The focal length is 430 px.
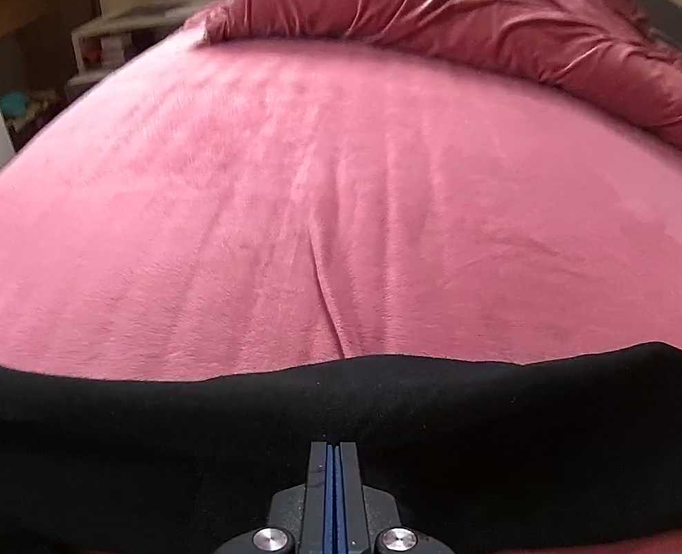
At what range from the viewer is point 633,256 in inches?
15.28

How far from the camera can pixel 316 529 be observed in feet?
0.25

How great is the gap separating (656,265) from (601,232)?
79mm

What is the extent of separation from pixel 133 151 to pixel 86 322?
0.26 meters

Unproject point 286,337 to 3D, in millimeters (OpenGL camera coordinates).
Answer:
(-36, -40, -279)

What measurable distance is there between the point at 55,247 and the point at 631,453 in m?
0.48

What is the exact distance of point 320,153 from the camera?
448mm

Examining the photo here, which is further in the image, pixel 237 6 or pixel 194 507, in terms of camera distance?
pixel 237 6

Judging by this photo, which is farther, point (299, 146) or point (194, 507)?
point (299, 146)

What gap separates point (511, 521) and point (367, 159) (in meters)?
0.37

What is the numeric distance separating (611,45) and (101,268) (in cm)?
98.2

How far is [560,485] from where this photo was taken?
19.5cm

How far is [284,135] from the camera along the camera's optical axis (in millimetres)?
473

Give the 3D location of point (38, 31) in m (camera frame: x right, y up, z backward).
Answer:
(-1.348, 1.212, -1.346)

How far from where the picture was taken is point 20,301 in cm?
28.6

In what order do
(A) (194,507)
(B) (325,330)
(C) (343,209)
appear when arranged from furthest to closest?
(C) (343,209)
(B) (325,330)
(A) (194,507)

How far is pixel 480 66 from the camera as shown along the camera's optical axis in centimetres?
74.9

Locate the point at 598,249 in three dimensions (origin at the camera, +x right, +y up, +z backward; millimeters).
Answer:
(268, 38, -387)

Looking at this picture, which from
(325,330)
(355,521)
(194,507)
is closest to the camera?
(355,521)

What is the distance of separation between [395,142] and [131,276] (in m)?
0.32

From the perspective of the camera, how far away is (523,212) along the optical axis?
410mm

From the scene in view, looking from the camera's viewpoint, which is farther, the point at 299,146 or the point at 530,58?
the point at 530,58

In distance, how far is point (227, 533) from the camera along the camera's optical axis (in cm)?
17.0
